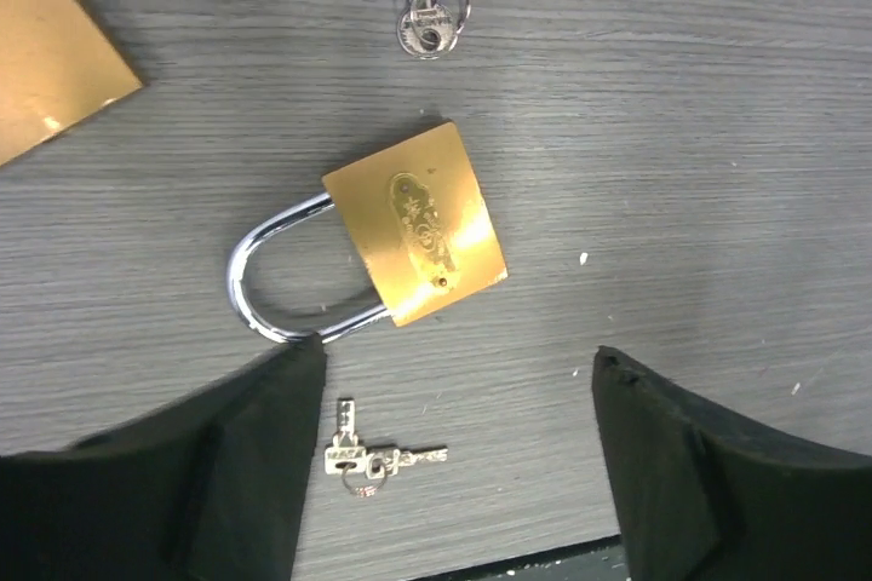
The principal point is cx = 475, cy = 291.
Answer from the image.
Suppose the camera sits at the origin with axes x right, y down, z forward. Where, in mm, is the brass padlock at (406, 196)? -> (-25, -34, 185)
